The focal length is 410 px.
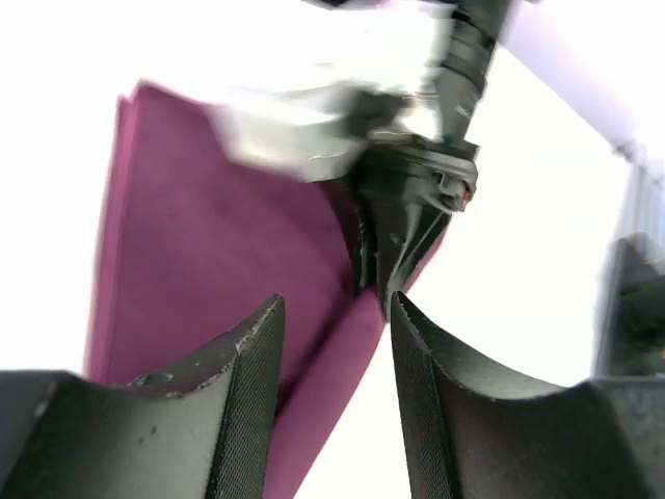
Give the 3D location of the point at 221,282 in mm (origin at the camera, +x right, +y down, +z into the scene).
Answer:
(-69, 18, 242)

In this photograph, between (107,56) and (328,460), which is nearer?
(328,460)

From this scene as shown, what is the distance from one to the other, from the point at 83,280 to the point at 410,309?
177 mm

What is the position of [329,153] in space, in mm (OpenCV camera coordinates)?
(-2, -29, 120)

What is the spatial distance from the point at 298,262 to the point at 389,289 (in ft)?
0.215

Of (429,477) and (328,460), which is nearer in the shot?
(429,477)

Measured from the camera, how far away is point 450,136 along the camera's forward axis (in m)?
0.190

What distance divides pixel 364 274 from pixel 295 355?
6.2 cm

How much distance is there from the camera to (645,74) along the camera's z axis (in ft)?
1.693

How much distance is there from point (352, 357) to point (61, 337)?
153 mm

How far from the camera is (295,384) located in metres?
0.233

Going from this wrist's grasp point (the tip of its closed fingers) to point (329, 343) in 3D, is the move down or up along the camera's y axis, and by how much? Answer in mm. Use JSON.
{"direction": "down", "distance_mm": 37}

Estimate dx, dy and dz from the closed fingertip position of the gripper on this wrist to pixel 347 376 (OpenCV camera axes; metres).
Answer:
(0.007, 0.055, 0.090)

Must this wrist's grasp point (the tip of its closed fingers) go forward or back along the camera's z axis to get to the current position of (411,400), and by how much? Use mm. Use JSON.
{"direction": "back", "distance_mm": 43}

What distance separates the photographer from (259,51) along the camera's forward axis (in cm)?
34.0

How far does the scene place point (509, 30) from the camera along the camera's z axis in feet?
1.811

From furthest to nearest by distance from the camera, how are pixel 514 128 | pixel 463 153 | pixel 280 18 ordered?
1. pixel 514 128
2. pixel 280 18
3. pixel 463 153

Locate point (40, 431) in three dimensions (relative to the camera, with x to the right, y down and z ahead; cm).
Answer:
(-2.6, 1.6, 3.5)

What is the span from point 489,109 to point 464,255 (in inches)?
8.24

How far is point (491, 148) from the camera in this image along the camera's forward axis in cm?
42.1

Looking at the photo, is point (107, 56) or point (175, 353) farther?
point (107, 56)

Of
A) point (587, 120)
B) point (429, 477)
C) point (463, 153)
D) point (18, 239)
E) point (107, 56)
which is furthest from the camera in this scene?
point (587, 120)

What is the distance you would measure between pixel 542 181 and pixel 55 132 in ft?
1.422

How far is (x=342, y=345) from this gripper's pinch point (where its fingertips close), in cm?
10.4

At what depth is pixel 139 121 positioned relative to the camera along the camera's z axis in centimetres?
26.5

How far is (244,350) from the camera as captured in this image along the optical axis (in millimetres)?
95

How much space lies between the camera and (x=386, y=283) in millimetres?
231
